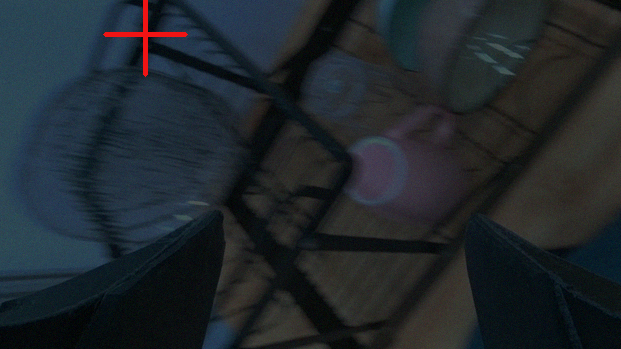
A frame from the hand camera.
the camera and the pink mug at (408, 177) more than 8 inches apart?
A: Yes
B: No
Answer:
A
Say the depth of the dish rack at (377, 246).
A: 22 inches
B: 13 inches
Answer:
B
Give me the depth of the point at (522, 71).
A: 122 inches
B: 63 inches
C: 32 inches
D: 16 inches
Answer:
D
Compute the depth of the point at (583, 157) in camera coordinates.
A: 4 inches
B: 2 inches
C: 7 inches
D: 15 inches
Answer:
D
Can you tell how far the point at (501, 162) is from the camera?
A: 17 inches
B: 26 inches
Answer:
A
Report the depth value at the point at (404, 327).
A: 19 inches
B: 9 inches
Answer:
A
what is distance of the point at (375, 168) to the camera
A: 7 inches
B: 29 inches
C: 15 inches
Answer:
C
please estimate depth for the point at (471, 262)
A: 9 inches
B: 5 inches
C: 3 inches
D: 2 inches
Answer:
B
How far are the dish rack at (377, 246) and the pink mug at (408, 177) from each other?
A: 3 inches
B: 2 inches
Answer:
A
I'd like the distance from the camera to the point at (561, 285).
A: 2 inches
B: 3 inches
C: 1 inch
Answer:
B
